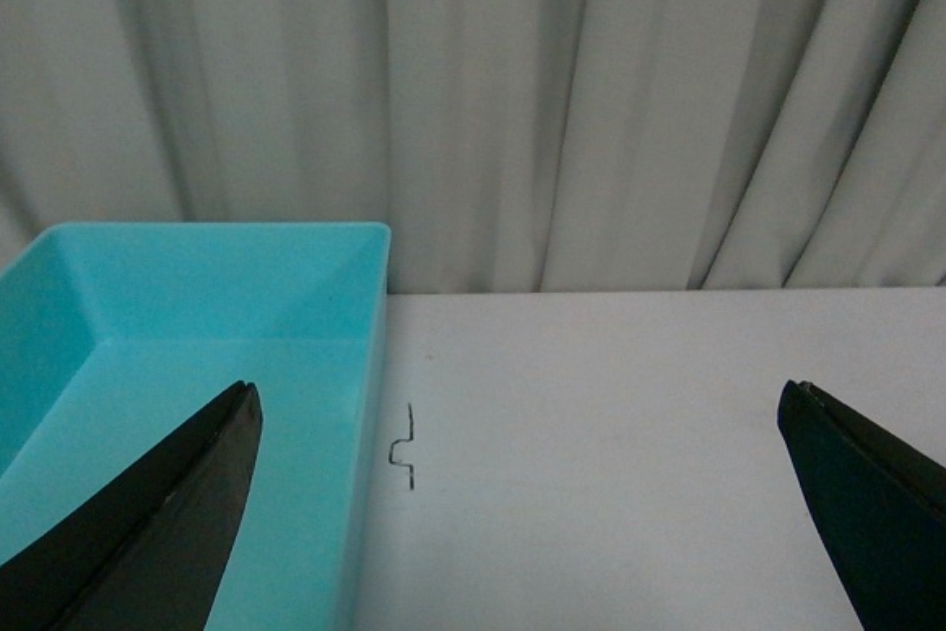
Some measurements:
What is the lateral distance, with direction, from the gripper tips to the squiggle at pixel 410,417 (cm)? 3.7 centimetres left to line up with the squiggle at pixel 410,417.
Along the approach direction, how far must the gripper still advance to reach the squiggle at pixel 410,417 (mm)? 244 millimetres from the fingertips.
